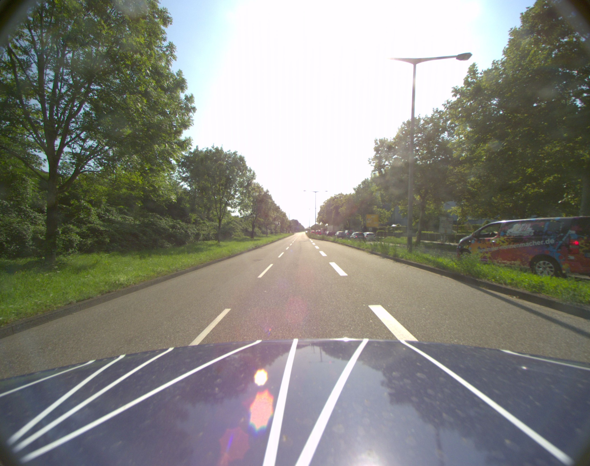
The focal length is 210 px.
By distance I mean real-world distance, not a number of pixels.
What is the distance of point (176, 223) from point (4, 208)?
12.3m

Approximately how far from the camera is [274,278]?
7589 mm

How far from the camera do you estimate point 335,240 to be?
28279 millimetres

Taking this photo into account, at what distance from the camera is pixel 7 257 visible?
7796mm

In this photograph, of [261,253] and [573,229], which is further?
[261,253]

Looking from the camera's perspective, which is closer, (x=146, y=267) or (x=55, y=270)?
(x=55, y=270)

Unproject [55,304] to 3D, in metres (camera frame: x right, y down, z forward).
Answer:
(-5.25, 1.50, 4.52)

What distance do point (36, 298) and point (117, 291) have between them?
1540 millimetres

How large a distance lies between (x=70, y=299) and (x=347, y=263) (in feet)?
31.1

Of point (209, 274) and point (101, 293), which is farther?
point (209, 274)

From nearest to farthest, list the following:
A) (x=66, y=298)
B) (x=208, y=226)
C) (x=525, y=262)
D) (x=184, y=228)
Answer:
(x=66, y=298)
(x=525, y=262)
(x=184, y=228)
(x=208, y=226)

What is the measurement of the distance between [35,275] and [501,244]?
634 inches

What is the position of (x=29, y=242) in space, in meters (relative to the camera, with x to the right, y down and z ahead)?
(-10.78, 0.31, 8.37)

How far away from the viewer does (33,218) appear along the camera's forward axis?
32.4ft

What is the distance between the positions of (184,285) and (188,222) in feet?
65.7

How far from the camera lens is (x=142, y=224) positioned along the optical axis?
16.4m

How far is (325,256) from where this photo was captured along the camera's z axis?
13.6 m

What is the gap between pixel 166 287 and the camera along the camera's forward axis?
6741 mm

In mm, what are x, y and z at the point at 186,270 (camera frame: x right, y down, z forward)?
(-4614, 1497, 8710)

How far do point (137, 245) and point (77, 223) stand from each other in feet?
10.8

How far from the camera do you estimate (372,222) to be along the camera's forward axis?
43.9 metres

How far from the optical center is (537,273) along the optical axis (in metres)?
6.34

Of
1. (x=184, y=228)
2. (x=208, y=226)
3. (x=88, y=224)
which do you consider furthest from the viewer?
(x=208, y=226)
